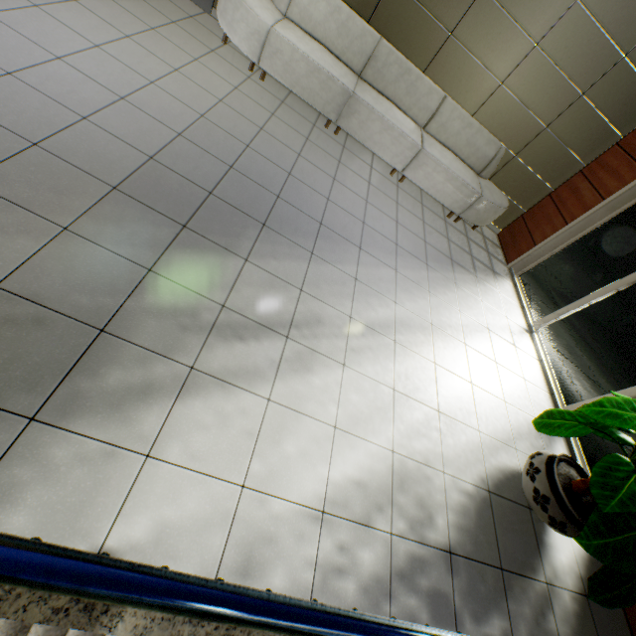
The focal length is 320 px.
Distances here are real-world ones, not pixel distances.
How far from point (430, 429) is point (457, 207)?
12.8 feet

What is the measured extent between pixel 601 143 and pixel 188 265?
6.31m

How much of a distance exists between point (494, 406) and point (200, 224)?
3.24 metres

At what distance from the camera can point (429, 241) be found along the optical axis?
14.6 ft

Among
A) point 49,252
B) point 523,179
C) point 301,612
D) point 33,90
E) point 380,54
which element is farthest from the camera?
point 523,179

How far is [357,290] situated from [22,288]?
235 centimetres

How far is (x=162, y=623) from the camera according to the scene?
127 centimetres

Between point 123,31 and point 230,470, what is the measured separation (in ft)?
14.1

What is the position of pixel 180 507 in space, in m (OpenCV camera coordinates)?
(-0.65, 0.89, 1.49)

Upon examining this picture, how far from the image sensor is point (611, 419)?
2059 millimetres

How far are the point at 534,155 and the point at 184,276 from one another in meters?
5.81

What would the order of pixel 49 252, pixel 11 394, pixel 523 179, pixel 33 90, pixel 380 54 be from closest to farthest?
pixel 11 394
pixel 49 252
pixel 33 90
pixel 380 54
pixel 523 179

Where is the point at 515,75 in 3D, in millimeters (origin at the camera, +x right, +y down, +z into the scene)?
(2755, -3394, 4441)

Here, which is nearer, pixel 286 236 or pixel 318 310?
pixel 318 310

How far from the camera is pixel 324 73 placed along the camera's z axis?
4.08 meters

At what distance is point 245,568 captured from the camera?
1502 millimetres

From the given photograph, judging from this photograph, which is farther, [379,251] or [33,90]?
[379,251]

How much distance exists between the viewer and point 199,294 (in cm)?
212

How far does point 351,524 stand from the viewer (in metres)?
1.87

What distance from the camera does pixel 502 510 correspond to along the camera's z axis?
2.55 meters

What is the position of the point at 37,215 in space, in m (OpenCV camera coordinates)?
(-1.62, -0.60, 1.84)

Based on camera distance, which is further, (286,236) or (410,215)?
(410,215)

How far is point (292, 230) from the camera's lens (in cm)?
299
